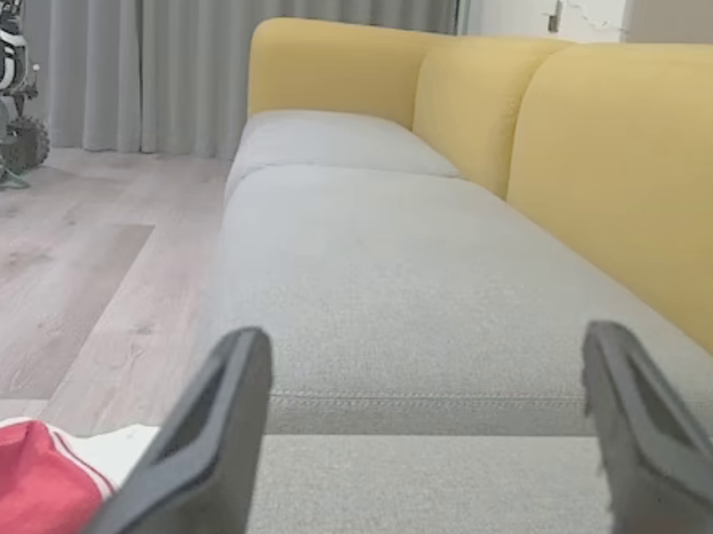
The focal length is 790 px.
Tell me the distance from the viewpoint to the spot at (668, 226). The spot at (668, 226) lies at roughly 1.02 meters from the camera.
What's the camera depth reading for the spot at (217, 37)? The spot at (217, 37) appears at a camera distance of 3.69 meters.
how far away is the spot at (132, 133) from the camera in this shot The range from the camera to the spot at (132, 133) is 3.76 meters.
